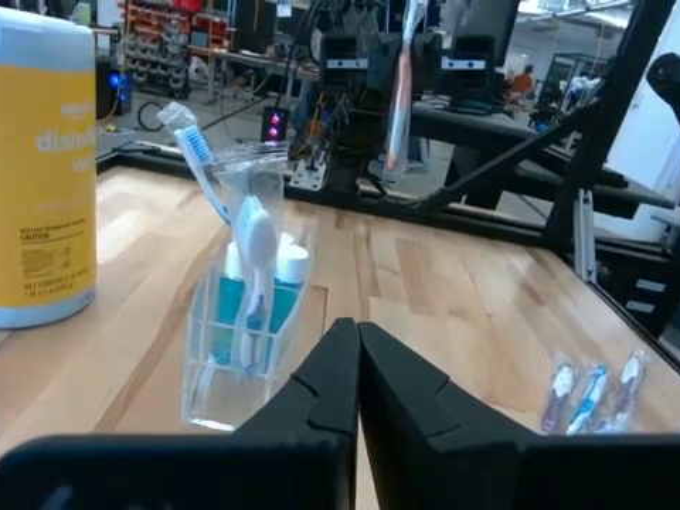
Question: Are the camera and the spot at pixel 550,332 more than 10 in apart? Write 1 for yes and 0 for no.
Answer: 1

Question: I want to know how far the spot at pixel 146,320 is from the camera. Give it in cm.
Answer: Approximately 37.0 cm.

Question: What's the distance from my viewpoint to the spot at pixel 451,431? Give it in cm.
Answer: Approximately 5.9 cm.

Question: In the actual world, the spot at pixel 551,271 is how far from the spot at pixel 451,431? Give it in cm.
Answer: Approximately 68.3 cm.

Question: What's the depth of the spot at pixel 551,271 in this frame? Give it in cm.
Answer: Approximately 67.7 cm.

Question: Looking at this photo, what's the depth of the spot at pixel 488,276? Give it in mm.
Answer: Approximately 606 mm.

